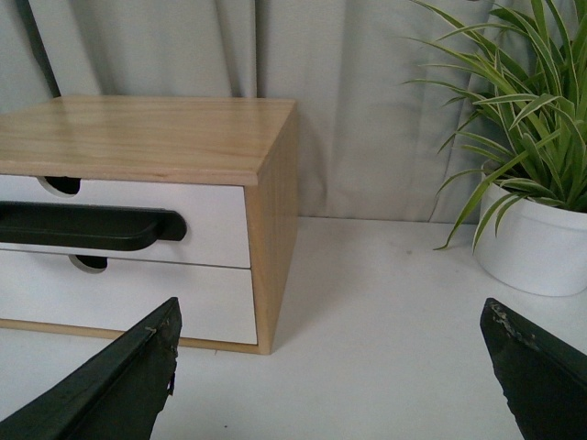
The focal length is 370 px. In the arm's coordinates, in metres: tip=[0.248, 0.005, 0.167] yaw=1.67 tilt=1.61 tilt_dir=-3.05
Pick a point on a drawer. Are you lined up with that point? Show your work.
Drawer: pixel (215, 215)
Where the gripper would land if lowered vertically: below the image
Offset right in the image ≈ -0.072 m
Offset up in the image ≈ 0.187 m
Image right, in the arm's axes = (cos(yaw), sin(yaw)) = (cos(1.67), sin(1.67)) = (-0.099, 0.995)
Image up, in the arm's axes = (-sin(yaw), cos(yaw)) = (-0.995, -0.099)
Move = offset right · image right + offset up · image up = -0.072 · (-0.099, 0.995) + 0.187 · (-0.995, -0.099) = (-0.179, -0.090) m
New position = tip + move = (0.248, 0.005) + (-0.179, -0.090) = (0.069, -0.085) m
Distance to move = √((-0.179)² + (-0.090)²) = 0.200 m
Lined up (within 0.02 m)? 0.200 ≥ 0.02, so no
